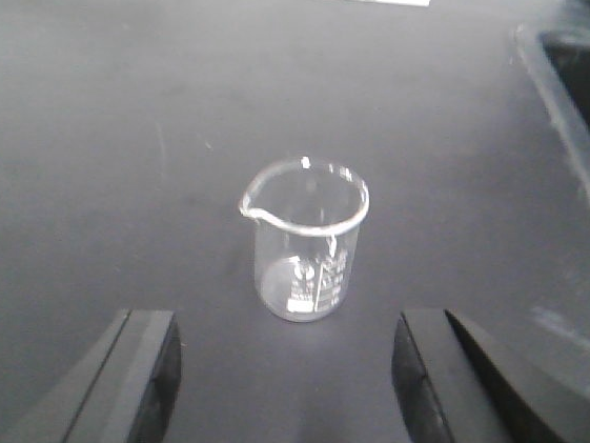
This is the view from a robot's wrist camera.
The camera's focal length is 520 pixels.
The estimated depth of the spot at column 456, row 85 from the camera is 17.2 inches.
In this image, the depth of the spot at column 410, row 200 is roughly 12.4 inches.
The z-distance from the camera to the spot at column 538, row 414 is 2.9 inches.
The depth of the spot at column 80, row 178 is 12.2 inches.
The spot at column 540, row 198 has a depth from the camera of 12.8 inches.
The spot at column 449, row 138 appears at a camera distance of 14.7 inches.
The z-distance from the camera to the spot at column 361, row 156 is 13.7 inches.
